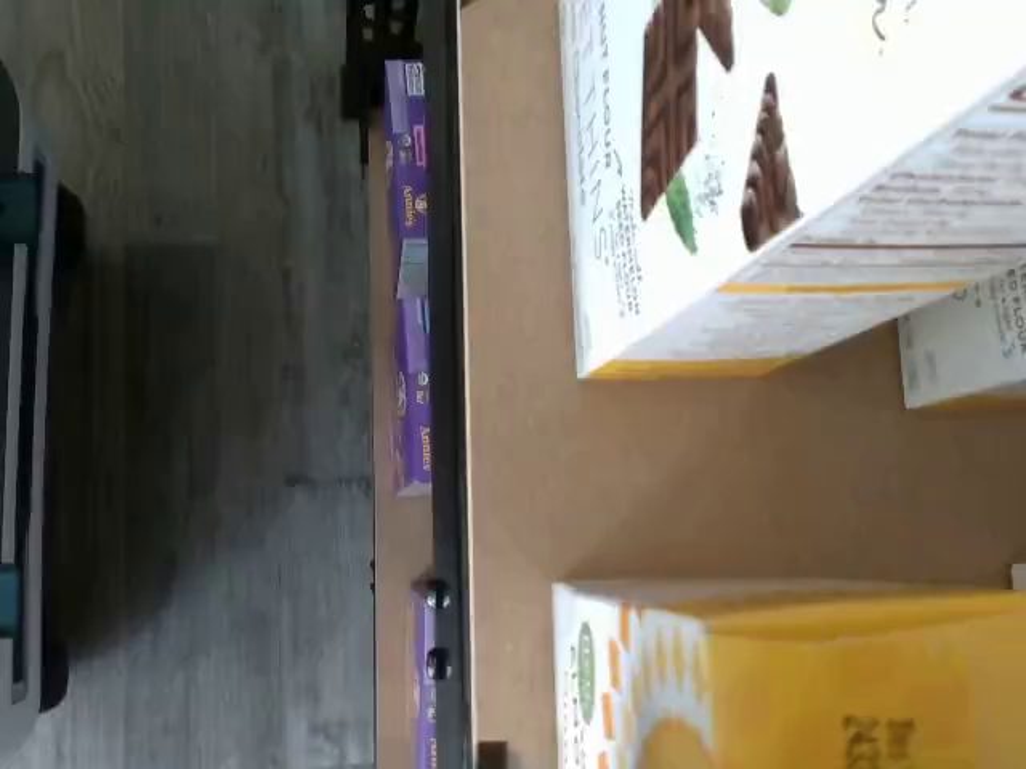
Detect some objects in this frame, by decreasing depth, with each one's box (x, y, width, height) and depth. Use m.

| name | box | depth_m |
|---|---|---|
| purple box | [385, 61, 43, 237] | 0.728 |
| purple box | [393, 298, 38, 199] | 0.704 |
| purple box | [410, 591, 28, 178] | 0.679 |
| white cookie box | [899, 268, 127, 141] | 0.246 |
| white cookie box | [559, 0, 467, 376] | 0.107 |

